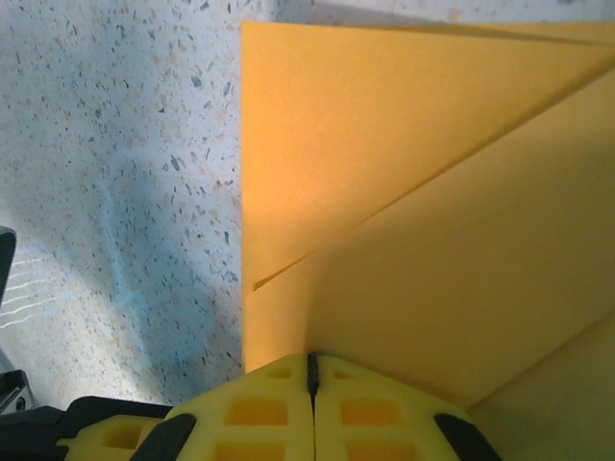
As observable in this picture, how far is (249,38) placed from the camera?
0.081 metres

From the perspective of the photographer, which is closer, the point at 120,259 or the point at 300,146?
the point at 300,146

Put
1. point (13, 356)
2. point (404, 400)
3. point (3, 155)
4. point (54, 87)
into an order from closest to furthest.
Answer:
1. point (404, 400)
2. point (54, 87)
3. point (3, 155)
4. point (13, 356)

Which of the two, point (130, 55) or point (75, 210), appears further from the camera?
point (75, 210)

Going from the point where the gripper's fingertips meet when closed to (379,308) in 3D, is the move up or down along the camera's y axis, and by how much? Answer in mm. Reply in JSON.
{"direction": "up", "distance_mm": 20}

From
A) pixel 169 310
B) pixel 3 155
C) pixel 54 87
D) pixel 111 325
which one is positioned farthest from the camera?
pixel 3 155

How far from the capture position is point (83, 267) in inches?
7.57

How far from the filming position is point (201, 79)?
9.7 centimetres

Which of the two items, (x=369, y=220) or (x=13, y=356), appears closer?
(x=369, y=220)

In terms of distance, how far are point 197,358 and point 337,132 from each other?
0.333ft

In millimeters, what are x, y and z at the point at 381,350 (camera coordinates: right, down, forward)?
(15, 24, 78)

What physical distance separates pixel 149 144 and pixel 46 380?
31.8 cm

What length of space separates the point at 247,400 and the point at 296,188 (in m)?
0.043

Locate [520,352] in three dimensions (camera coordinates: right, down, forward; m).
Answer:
(0.034, 0.019, 0.060)

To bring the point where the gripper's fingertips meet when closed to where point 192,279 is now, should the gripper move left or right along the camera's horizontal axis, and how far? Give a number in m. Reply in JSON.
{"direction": "left", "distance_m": 0.040}

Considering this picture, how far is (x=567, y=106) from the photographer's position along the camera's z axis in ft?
0.158

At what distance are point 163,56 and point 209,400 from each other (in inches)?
3.61

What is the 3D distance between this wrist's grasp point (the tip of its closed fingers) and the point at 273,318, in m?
0.017

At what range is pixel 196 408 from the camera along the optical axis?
64 mm

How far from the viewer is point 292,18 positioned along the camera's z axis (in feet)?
0.245

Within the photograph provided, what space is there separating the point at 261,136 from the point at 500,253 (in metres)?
0.055

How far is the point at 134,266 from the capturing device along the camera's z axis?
151mm

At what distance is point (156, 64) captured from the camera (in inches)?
4.28

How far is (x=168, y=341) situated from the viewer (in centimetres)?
14.7

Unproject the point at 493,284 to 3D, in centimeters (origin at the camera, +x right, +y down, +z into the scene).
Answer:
(3.0, 0.8, 6.0)

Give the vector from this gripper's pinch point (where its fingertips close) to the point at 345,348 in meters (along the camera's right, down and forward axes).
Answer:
(0.007, -0.009, -0.009)

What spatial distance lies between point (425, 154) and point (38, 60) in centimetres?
18.4
